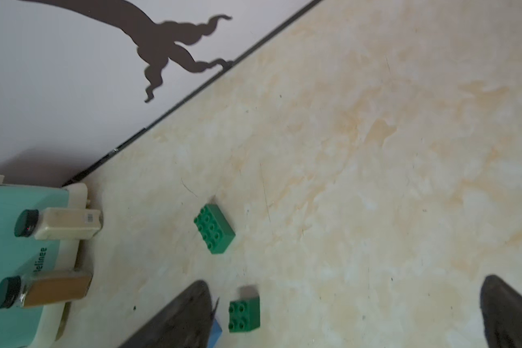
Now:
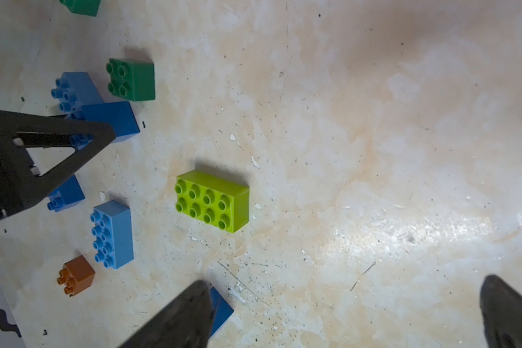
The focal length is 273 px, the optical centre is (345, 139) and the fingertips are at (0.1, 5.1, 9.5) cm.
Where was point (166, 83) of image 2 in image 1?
[269, 312]
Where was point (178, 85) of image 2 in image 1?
[279, 315]
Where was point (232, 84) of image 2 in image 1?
[324, 320]
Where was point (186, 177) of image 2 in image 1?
out of view
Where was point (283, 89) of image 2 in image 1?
[365, 330]
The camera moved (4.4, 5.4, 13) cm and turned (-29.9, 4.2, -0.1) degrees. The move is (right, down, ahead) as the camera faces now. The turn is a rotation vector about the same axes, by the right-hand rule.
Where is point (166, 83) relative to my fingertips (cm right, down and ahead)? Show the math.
In image 1: (269, 312)
Lens distortion: small
Without the rotation = (269, 312) rotated by (29.9, -4.2, 0.1) degrees = (260, 152)
Parallax in x = 260 - 166 = 94 px
Pixels from centre = 260 - 345 = -85 px
Depth = (focal length * move right - pixels from centre * move ahead) / parallax = (273 * 4.4 - (-85) * 13) / 94 = (1201.2 - (-1105)) / 94 = 2306.2 / 94 = 24.5 cm
Right of the camera ≈ -16.0 cm
Down from the camera ≈ -4.6 cm
Offset = (right, down, depth) - fingertips = (-16.0, -4.6, 24.5) - (0.1, 5.1, 9.5) = (-16.1, -9.7, 15.0) cm
Between the fingers? no
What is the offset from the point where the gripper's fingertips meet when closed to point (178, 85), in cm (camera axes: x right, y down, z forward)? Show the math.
In image 1: (279, 315)
Lens distortion: small
Without the rotation = (279, 315) rotated by (29.9, -4.2, 0.1) degrees = (269, 154)
Parallax in x = 269 - 178 = 91 px
Pixels from centre = 269 - 345 = -76 px
Depth = (focal length * move right - pixels from centre * move ahead) / parallax = (273 * 4.4 - (-76) * 13) / 91 = (1201.2 - (-988)) / 91 = 2189.2 / 91 = 24.1 cm
Right of the camera ≈ -14.7 cm
Down from the camera ≈ -4.4 cm
Offset = (right, down, depth) - fingertips = (-14.7, -4.4, 24.1) - (0.1, 5.1, 9.5) = (-14.8, -9.5, 14.6) cm
Between the fingers? no
